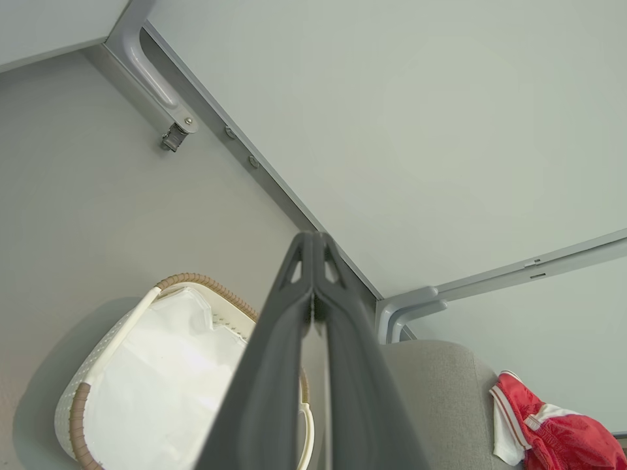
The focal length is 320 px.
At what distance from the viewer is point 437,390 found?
2.002ft

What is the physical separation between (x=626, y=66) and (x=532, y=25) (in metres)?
0.174

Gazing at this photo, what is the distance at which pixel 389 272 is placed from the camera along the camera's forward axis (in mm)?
910

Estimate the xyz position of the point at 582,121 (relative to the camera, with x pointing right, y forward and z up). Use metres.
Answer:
(0.491, 0.571, 0.207)

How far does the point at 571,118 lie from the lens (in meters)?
0.570

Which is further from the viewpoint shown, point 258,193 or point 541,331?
point 541,331

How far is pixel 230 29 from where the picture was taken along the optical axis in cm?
58.0

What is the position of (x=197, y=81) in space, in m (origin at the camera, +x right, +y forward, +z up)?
(-0.247, 0.657, 0.329)

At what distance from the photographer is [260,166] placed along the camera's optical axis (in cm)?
84.8

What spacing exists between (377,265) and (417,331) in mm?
322

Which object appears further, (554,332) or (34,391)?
(554,332)

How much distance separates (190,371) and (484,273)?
74.4cm

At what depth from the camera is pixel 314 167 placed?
73.8 cm

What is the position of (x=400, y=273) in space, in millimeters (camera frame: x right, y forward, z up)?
(244, 902, -106)

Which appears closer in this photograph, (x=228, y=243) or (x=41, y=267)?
(x=41, y=267)

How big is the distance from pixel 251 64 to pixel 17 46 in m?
0.371

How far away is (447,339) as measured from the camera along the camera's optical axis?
1.049m

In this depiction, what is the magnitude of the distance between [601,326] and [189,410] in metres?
1.066

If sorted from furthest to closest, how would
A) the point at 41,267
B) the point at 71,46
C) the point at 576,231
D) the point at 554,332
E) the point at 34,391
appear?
1. the point at 554,332
2. the point at 576,231
3. the point at 71,46
4. the point at 41,267
5. the point at 34,391

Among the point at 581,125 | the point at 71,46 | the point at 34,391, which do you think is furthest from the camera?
the point at 581,125

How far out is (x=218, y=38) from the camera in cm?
59.4

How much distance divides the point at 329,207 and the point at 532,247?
0.496 meters

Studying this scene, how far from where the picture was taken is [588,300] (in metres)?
0.834
